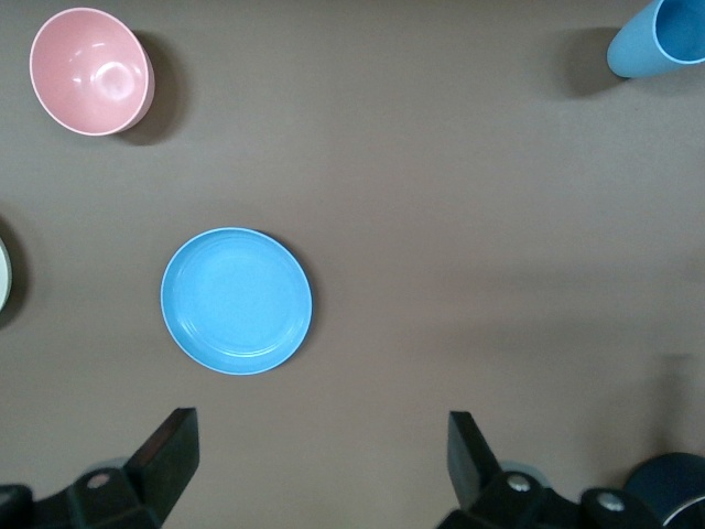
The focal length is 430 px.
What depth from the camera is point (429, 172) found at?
1.762ft

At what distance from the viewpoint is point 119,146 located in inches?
21.47

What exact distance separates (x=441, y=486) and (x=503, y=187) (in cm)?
43.1

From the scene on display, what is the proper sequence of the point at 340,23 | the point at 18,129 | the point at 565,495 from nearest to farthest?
1. the point at 340,23
2. the point at 18,129
3. the point at 565,495

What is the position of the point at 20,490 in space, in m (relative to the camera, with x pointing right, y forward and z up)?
(-0.089, 0.113, -0.060)

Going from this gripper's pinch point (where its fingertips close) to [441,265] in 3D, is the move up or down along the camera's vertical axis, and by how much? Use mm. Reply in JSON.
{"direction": "up", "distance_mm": 61}

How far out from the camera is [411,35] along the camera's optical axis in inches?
20.06

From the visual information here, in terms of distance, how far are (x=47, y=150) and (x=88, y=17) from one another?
0.583 feet

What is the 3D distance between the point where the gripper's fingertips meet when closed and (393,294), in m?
0.41

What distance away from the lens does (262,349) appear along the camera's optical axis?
0.58 meters

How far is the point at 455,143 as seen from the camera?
530 mm

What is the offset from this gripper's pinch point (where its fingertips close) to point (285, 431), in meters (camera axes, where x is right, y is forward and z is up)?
(-0.089, 0.444, -0.177)

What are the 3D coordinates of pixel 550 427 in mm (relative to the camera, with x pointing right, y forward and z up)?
(273, 592, -225)

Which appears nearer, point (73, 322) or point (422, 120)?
point (422, 120)

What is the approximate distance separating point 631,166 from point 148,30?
0.62 meters

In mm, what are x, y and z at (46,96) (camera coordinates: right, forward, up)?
(-360, 493, 198)

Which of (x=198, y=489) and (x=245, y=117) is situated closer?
(x=245, y=117)

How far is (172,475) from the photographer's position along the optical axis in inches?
5.05

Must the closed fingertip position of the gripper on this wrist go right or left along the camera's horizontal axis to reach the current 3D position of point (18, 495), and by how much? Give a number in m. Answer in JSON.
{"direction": "left", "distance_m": 0.074}

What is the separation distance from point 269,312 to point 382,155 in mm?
254

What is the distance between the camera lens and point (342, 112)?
528 mm

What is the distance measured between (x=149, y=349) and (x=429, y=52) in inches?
21.21

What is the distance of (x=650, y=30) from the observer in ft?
1.39

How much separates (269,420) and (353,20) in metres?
0.54

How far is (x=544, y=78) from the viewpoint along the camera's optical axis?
51.3cm

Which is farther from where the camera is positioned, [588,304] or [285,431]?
[285,431]

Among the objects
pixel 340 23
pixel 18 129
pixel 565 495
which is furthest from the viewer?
pixel 565 495
